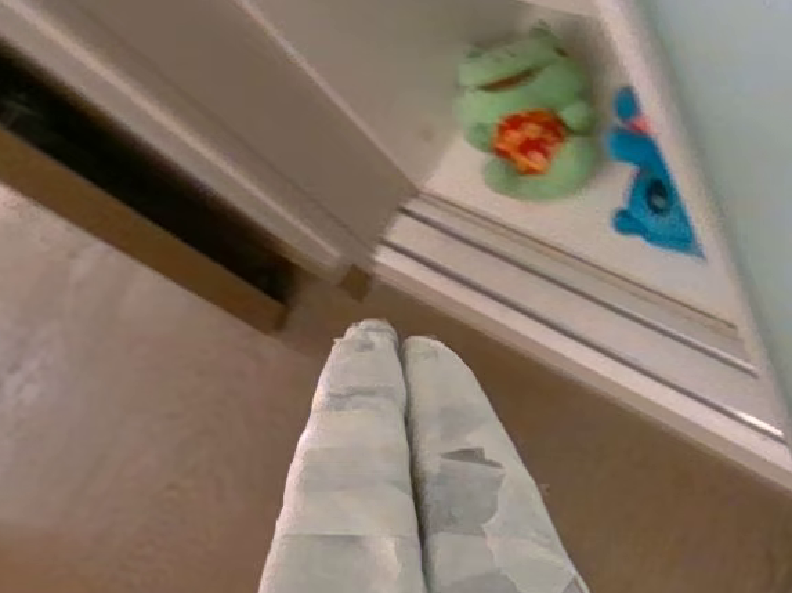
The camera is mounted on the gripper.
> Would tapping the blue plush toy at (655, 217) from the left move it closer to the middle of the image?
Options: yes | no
no
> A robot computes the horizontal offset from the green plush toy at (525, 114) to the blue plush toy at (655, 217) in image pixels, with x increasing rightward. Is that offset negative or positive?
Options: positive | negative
positive
